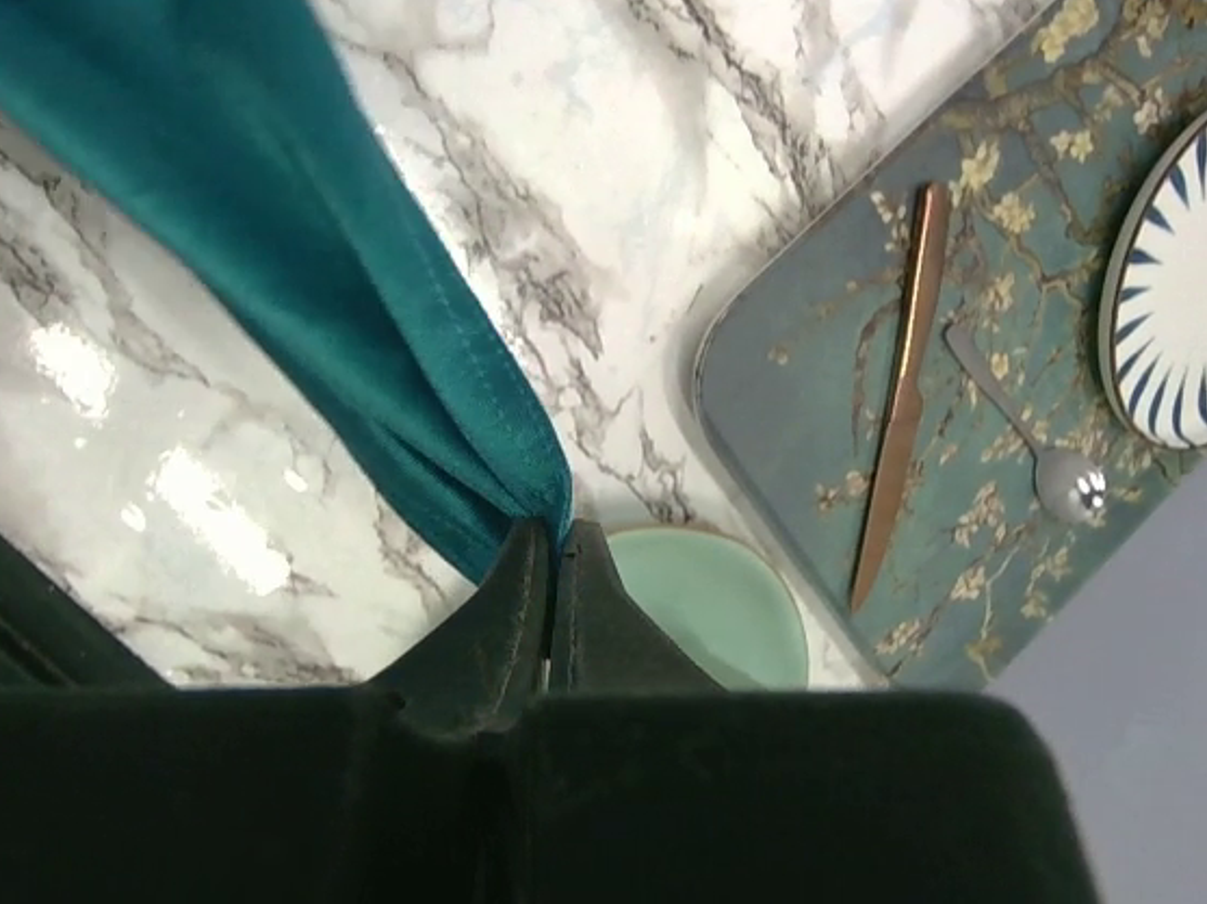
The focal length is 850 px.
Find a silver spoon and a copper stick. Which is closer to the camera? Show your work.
Silver spoon: at (1036, 445), depth ≈ 46.6 cm
Copper stick: at (900, 391), depth ≈ 40.8 cm
Compare the depths: 40.8 < 46.6
Answer: copper stick
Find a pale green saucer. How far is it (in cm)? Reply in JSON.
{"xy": [711, 597], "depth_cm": 39.3}
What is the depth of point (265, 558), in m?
0.318
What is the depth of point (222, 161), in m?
0.203
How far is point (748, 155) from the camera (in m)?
0.349
